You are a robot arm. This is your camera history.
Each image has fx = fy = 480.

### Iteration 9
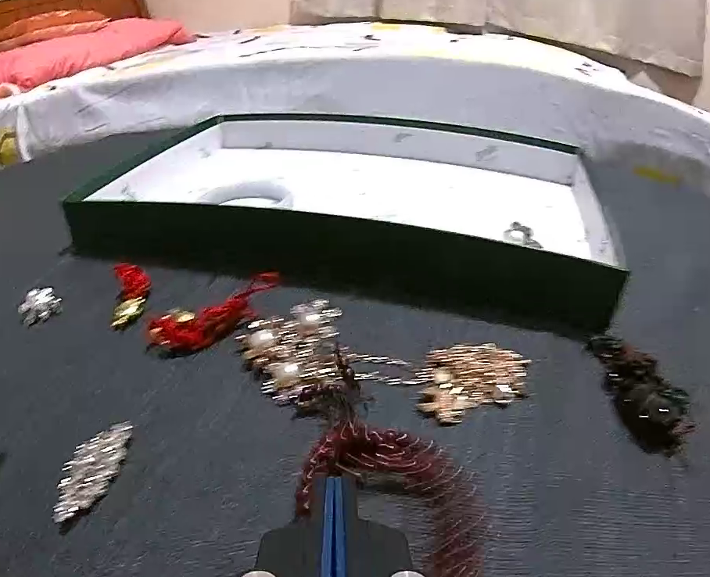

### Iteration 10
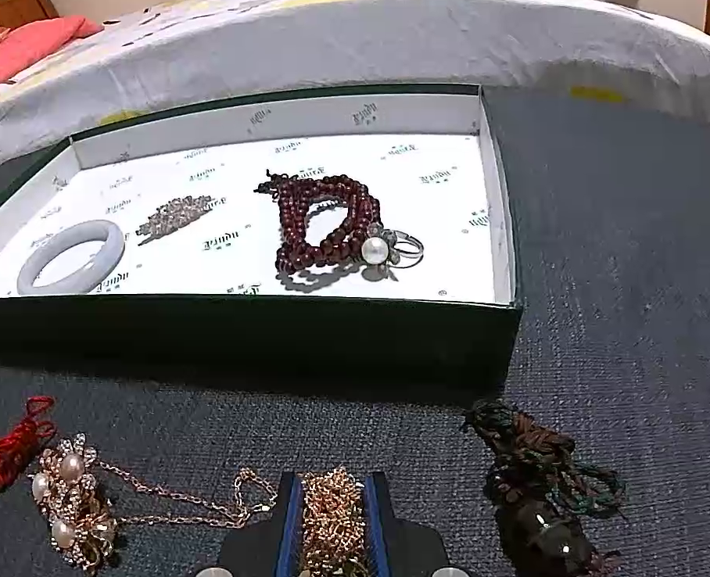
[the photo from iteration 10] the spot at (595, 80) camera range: 448 millimeters
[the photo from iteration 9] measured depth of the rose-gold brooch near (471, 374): 176 millimeters
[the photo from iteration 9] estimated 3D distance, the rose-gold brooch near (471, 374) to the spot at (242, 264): 136 millimeters
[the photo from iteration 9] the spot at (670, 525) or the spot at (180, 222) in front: the spot at (670, 525)
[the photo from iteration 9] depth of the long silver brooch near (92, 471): 133 millimeters
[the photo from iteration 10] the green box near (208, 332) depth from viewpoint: 154 millimeters
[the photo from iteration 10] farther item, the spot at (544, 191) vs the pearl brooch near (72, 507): the spot at (544, 191)
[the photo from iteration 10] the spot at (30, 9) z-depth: 1557 millimeters
